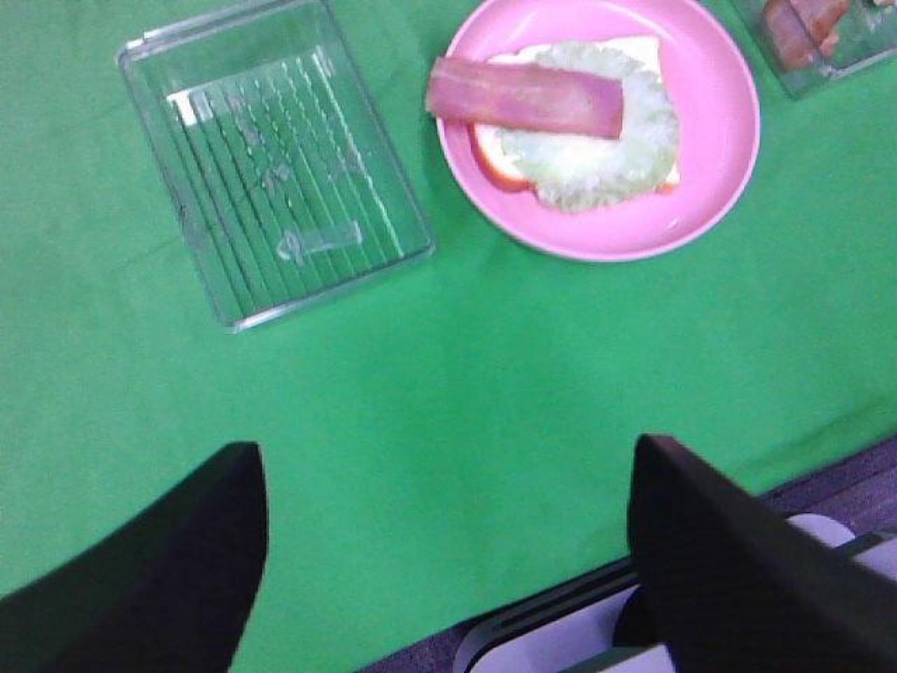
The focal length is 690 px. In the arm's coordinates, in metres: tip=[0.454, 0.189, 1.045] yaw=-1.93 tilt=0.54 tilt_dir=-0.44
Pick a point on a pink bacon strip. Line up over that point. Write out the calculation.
Pink bacon strip: pixel (527, 97)
Going straight down, the gripper lands at: (410, 444)
Gap right in the image ≈ 0.070 m
Gap up in the image ≈ 0.217 m
Image right, in the arm's axes = (cos(yaw), sin(yaw)) = (cos(-1.93), sin(-1.93)) = (-0.352, -0.936)
Image up, in the arm's axes = (-sin(yaw), cos(yaw)) = (0.936, -0.352)
Move = gap right × image right + gap up × image up = 0.070 × (-0.352, -0.936) + 0.217 × (0.936, -0.352) = (0.178, -0.142) m
New position = tip + move = (0.454, 0.189) + (0.178, -0.142) = (0.632, 0.047) m
Distance to move = √(0.178² + (-0.142)²) = 0.228 m
Already lined up (within 0.02 m)? 0.228 ≥ 0.02, so no
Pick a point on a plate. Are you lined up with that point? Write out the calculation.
Plate: pixel (708, 77)
Going straight down, the gripper lands at: (410, 444)
Gap right in the image ≈ 0.198 m
Gap up in the image ≈ 0.246 m
Image right, in the arm's axes = (cos(yaw), sin(yaw)) = (cos(-1.93), sin(-1.93)) = (-0.352, -0.936)
Image up, in the arm's axes = (-sin(yaw), cos(yaw)) = (0.936, -0.352)
Move = gap right × image right + gap up × image up = 0.198 × (-0.352, -0.936) + 0.246 × (0.936, -0.352) = (0.161, -0.272) m
New position = tip + move = (0.454, 0.189) + (0.161, -0.272) = (0.615, -0.083) m
Distance to move = √(0.161² + (-0.272)²) = 0.316 m
Lined up (within 0.02 m)? 0.316 ≥ 0.02, so no
